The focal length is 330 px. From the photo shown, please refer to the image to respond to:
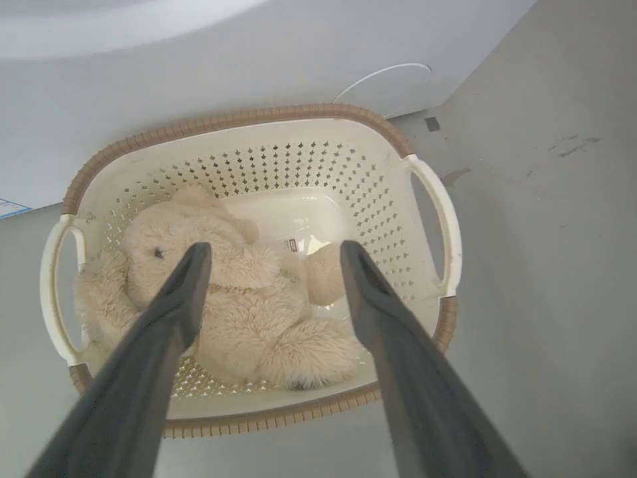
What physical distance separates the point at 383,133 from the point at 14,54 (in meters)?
0.261

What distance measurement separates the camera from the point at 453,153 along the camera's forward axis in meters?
0.457

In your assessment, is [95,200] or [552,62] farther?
[552,62]

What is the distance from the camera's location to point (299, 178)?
1.253ft

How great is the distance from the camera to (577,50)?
20.14 inches

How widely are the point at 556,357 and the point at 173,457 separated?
0.474 meters

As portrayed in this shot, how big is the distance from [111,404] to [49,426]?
1.457ft

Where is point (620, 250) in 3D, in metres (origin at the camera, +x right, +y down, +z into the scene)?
(0.396, 0.015, 0.461)

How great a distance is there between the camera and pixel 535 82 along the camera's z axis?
49.2cm

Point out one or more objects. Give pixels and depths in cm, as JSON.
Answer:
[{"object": "cream plush laundry", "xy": [249, 313], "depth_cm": 26.9}, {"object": "oval basket", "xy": [229, 122], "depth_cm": 27.0}]

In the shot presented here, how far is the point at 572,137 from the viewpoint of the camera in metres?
0.486

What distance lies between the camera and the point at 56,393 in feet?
1.139

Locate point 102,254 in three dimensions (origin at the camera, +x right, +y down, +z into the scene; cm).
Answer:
(-18.3, 1.4, 25.2)

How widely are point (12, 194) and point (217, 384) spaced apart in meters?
0.291

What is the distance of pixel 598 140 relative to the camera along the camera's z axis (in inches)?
19.30

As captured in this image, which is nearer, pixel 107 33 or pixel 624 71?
pixel 107 33

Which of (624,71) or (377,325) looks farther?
(624,71)

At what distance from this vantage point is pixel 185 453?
0.359 m
